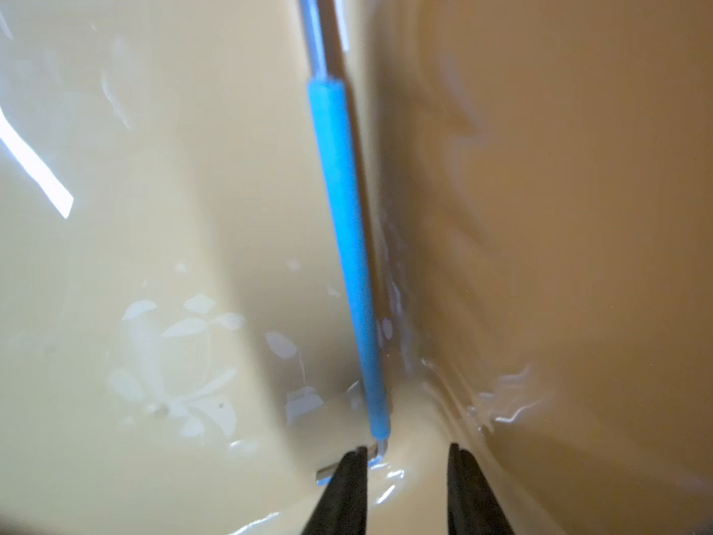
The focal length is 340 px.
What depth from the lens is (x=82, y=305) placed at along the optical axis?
7.3 centimetres

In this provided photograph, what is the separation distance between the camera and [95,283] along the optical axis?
7.2 cm

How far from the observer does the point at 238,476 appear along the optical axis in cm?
11.6

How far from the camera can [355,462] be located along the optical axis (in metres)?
0.085

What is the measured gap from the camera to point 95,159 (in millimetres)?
61

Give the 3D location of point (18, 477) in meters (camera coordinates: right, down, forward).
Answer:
(-0.078, 0.046, 0.093)

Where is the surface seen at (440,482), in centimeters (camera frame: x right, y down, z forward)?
(3.5, 8.2, 13.8)

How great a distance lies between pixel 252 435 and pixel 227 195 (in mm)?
71

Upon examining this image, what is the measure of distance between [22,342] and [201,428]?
4.3 centimetres

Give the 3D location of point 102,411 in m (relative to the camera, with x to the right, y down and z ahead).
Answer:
(-0.057, 0.031, 0.088)

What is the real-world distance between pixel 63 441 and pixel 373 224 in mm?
86

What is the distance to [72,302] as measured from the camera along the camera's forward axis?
2.86 inches

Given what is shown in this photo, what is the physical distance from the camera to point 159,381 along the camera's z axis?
0.285 ft

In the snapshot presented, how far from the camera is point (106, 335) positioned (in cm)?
7.8

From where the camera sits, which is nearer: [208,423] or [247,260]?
[247,260]

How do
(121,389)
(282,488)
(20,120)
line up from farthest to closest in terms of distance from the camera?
(282,488) → (121,389) → (20,120)

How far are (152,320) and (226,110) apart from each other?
0.044 metres

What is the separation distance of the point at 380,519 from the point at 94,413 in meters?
0.113

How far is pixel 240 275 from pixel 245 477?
0.243 ft

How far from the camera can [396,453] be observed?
13.8 cm

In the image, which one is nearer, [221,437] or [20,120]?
[20,120]

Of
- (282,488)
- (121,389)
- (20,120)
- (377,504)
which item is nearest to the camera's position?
(20,120)
